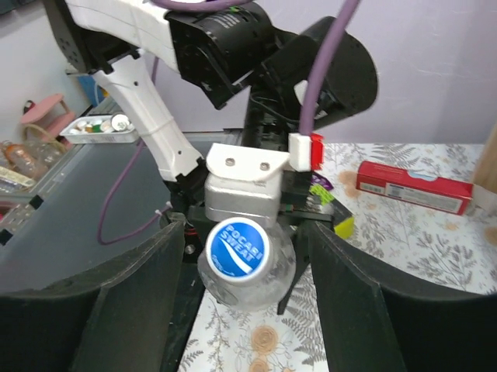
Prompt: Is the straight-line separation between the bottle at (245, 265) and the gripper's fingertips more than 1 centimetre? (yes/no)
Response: yes

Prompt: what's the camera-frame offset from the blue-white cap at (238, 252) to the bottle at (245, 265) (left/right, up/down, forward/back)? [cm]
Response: 0.3 to the right; 0.5 down; 0.2 back

